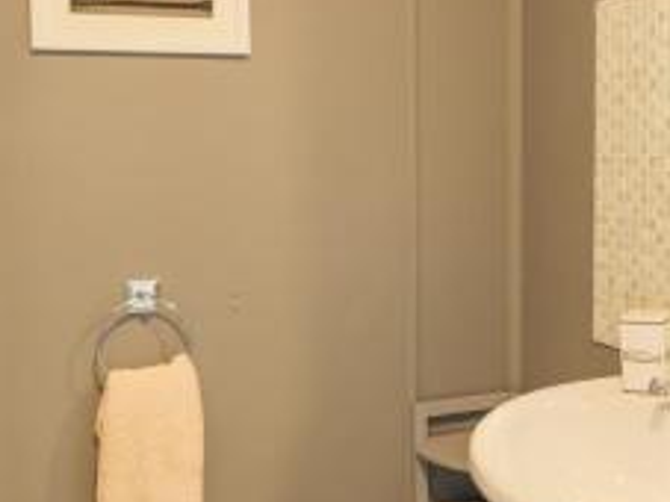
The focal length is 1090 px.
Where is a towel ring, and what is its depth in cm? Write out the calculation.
Pixel: (143, 314)
Endpoints: (95, 352), (166, 299)
Size in pixels = √((166 − 95)² + (352 − 299)²) = 89 px
Real size ≈ 14.3 cm
Distance from the camera = focal length × real size ÷ size in pixels = 1090 × 14.3 ÷ 89 = 175.1 cm
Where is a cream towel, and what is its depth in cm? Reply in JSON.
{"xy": [149, 459], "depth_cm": 171.7}
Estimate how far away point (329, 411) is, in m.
1.912
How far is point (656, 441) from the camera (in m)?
1.443
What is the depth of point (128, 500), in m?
1.713
